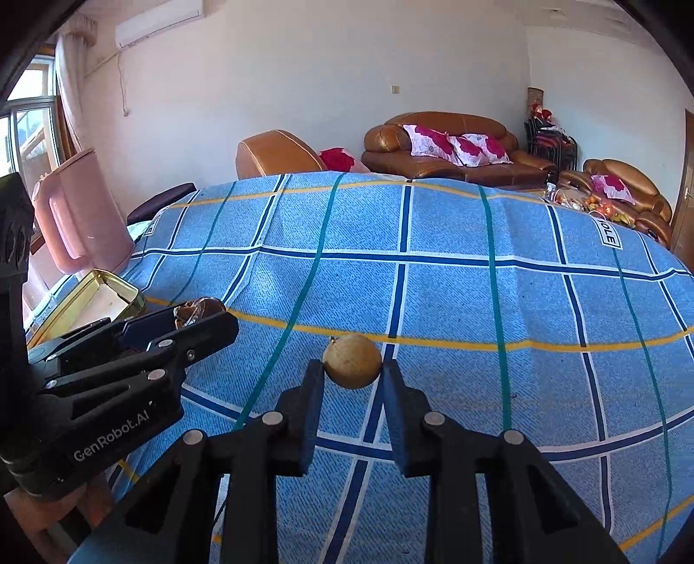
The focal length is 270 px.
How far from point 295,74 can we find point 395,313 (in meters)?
2.53

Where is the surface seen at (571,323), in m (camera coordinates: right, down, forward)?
(0.175, 0.019, 0.155)

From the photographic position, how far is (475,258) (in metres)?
0.21

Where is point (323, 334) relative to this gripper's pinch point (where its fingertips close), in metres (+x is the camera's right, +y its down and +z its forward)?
(-0.020, -0.011, 0.062)

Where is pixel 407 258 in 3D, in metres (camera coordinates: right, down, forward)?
(0.050, -0.034, 0.223)

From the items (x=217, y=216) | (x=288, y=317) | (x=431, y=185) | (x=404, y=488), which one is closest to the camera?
(x=404, y=488)

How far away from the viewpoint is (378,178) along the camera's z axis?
25.0 cm

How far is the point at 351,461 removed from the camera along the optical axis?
0.400 ft

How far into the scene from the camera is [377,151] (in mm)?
2150

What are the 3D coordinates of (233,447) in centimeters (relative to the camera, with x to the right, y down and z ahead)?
(-3.4, 4.4, 6.4)

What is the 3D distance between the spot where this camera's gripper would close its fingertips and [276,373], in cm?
6.6

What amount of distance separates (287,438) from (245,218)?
27.6 centimetres

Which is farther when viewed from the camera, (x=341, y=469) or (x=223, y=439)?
(x=341, y=469)

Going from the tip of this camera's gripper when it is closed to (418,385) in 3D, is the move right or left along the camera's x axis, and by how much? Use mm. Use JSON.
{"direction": "right", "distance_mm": 41}

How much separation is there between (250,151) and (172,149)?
1313mm

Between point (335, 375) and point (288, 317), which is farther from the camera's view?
point (288, 317)

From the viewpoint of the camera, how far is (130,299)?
21.6 centimetres

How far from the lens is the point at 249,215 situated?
0.942 ft

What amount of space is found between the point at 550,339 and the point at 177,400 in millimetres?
222

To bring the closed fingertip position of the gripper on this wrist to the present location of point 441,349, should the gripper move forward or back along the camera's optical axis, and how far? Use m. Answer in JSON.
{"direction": "forward", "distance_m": 0.041}

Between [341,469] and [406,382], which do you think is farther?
[406,382]

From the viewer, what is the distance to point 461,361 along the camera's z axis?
160 millimetres

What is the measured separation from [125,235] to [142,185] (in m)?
2.21

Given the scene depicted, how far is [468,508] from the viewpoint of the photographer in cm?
3.9

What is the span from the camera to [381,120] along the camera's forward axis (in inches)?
87.41

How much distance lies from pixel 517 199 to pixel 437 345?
0.18 m

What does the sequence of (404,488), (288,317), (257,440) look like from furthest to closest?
(288,317), (404,488), (257,440)
